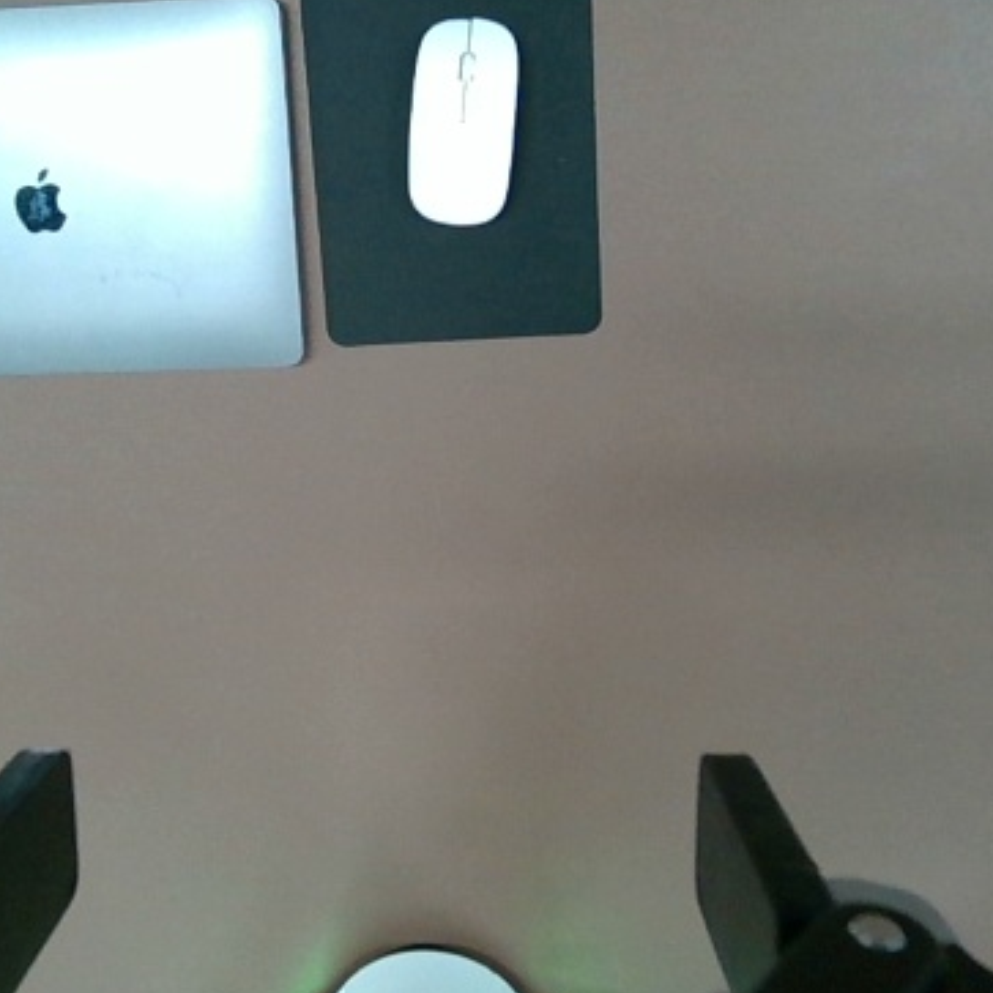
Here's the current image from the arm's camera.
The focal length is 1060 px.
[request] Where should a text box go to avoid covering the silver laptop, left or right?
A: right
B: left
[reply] A: right
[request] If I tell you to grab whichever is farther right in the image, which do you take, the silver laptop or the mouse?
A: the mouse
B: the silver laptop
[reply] A: the mouse
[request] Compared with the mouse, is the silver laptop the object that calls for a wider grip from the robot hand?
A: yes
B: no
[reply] A: yes
